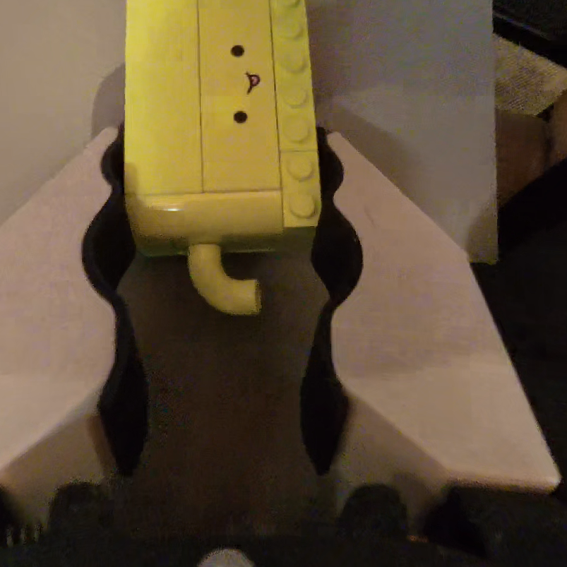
Q1. What's the camera depth reading for the yellow lego build at <215, 92>?
A. 117 millimetres
B. 174 millimetres
A1. A

Q2. What's the camera depth reading for the spot at <356, 258>?
A. 99 millimetres
B. 158 millimetres
C. 62 millimetres
A2. A

Q3. What's the camera depth reading for the spot at <70, 149>?
A. 205 millimetres
B. 65 millimetres
C. 140 millimetres
D. 95 millimetres
A3. C

Q4. What's the camera depth reading for the spot at <195, 170>?
A. 114 millimetres
B. 176 millimetres
A4. A

Q5. What's the camera depth reading for the spot at <32, 469>?
A. 65 millimetres
B. 123 millimetres
C. 35 millimetres
D. 18 millimetres
A5. A

